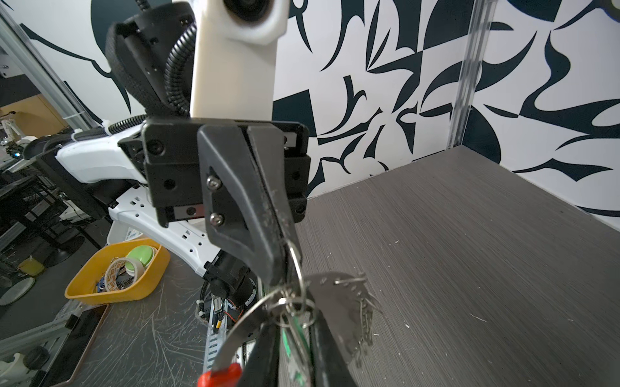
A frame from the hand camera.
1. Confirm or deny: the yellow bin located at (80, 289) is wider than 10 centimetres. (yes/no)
yes
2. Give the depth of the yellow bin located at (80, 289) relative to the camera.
Roughly 59.3 centimetres.
